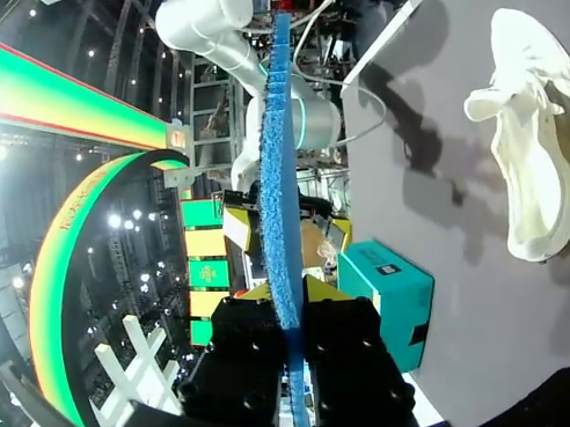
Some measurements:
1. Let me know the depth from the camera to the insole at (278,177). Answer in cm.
6.1 cm
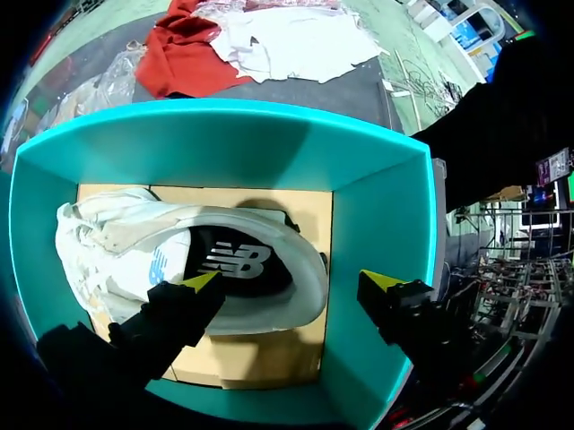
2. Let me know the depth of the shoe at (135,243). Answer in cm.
8.5 cm
